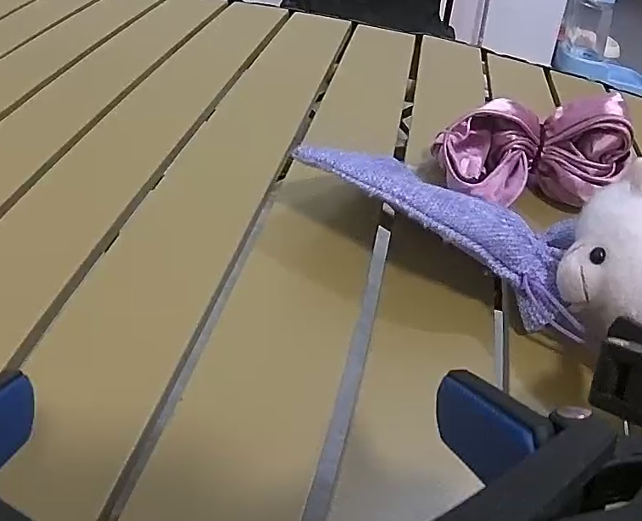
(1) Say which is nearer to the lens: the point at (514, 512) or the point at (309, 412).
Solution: the point at (514, 512)
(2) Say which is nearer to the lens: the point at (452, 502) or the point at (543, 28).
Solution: the point at (452, 502)
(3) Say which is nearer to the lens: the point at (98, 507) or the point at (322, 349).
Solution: the point at (98, 507)
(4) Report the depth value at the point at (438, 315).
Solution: ~26.7 centimetres
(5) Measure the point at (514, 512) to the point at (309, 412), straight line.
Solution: ~15.1 centimetres
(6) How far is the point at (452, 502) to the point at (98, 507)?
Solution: ~11.4 centimetres
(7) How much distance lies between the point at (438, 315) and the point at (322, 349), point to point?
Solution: ~5.6 centimetres
